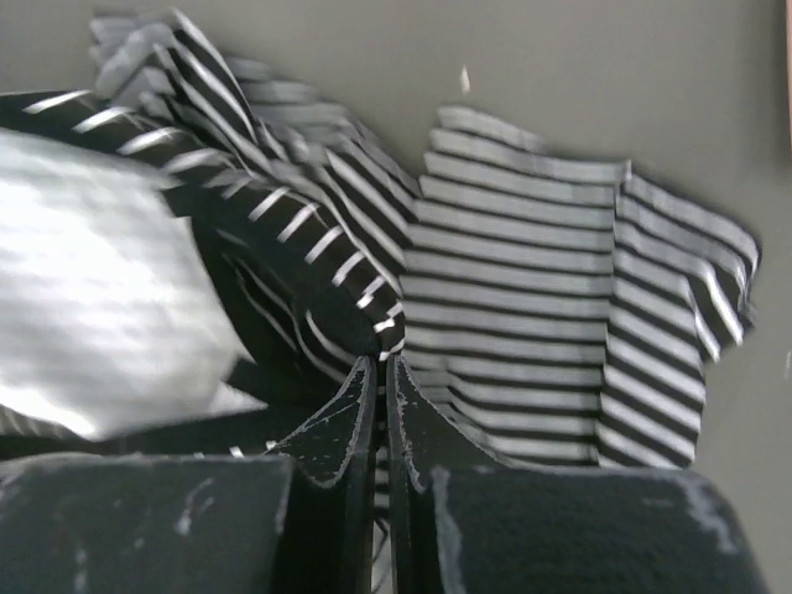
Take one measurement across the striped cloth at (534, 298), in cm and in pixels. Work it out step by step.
True size ~ 13.8 cm
Opposite edges: (407, 256), (717, 359)
Apparent size = sqrt((717 - 407)**2 + (359 - 256)**2) = 327 px
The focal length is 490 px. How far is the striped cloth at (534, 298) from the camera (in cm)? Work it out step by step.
Distance = focal length * true size / apparent size = 490 * 13.8 / 327 = 20.7 cm
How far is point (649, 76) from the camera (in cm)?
20.4
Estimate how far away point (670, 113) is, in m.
0.204
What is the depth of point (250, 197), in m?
0.161
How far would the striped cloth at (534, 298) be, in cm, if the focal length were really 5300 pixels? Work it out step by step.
Distance = focal length * true size / apparent size = 5300 * 13.8 / 327 = 223.7 cm
